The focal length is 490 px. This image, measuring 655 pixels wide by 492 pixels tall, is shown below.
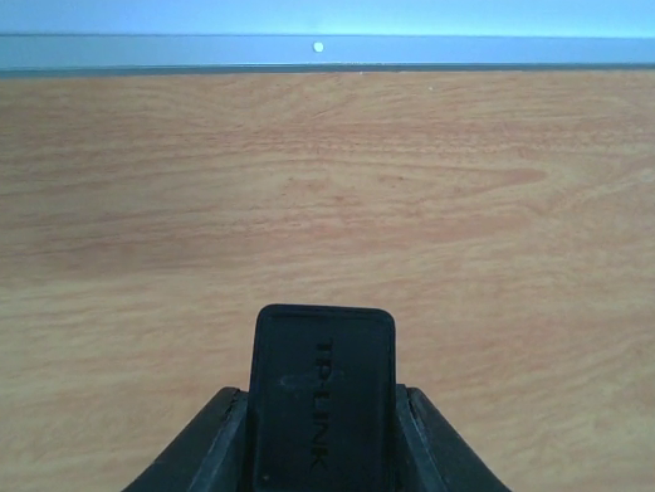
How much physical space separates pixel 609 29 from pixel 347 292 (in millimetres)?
267

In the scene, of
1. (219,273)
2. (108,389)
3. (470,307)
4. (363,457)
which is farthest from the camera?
(470,307)

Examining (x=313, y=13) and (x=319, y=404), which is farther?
(x=313, y=13)

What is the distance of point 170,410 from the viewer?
7.69 inches

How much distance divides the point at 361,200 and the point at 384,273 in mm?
38

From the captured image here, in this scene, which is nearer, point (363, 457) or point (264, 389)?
point (363, 457)

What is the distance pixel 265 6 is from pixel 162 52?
0.061 meters

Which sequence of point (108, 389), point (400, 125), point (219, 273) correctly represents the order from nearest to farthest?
point (108, 389)
point (219, 273)
point (400, 125)

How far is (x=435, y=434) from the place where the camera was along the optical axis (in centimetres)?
7.3

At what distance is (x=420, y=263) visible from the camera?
239mm

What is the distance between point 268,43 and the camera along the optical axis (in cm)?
27.4

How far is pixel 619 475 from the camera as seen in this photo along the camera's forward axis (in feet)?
0.742

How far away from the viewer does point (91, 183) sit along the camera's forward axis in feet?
0.713

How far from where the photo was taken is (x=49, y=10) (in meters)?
0.242

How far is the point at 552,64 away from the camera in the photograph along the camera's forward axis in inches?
12.33

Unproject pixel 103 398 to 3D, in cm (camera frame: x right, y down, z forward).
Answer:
(-8.8, 6.0, 19.2)

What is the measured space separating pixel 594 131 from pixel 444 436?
27.4 centimetres

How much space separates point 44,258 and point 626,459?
0.900ft

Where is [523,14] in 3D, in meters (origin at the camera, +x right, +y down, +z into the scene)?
(0.121, -0.143, 0.302)

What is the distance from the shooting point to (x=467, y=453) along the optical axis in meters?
0.067

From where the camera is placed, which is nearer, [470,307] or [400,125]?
[470,307]

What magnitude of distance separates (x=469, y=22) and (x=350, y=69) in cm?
8.8

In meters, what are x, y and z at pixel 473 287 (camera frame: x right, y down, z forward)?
(0.071, 0.020, 0.240)
